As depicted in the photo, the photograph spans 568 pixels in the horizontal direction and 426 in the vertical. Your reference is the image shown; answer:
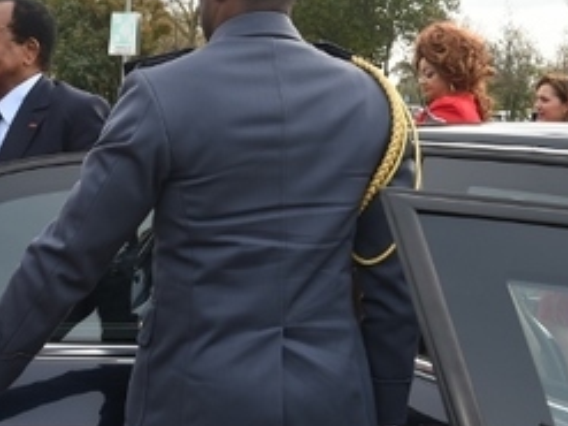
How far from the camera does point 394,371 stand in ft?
7.19

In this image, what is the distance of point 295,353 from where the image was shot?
2058mm

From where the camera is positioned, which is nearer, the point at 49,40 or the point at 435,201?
the point at 435,201

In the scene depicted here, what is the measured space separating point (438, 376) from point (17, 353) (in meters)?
0.75

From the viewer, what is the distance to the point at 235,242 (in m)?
2.04

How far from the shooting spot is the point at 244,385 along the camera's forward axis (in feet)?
6.65

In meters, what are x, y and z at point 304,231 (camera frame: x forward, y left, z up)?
(2.07, -0.03, -0.03)

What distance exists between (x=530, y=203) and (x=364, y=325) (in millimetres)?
514

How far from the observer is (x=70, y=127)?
13.2 feet

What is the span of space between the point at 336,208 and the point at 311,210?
53mm

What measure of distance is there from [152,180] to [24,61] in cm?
220

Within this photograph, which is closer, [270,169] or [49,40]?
[270,169]

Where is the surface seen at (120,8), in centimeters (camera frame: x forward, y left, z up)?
(2968, 427, 539)

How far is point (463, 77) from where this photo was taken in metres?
4.88

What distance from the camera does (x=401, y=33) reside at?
40.9 metres

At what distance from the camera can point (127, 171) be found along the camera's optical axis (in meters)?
2.00

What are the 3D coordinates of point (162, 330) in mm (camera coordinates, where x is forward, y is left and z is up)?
(2105, 223, -214)

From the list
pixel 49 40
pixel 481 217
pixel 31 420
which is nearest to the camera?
pixel 481 217

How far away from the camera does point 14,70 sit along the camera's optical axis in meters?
4.03

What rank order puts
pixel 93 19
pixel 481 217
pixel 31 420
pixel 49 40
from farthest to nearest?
pixel 93 19, pixel 49 40, pixel 31 420, pixel 481 217

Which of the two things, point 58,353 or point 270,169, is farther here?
point 58,353

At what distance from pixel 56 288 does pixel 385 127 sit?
684 millimetres

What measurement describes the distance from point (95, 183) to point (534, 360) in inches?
30.7
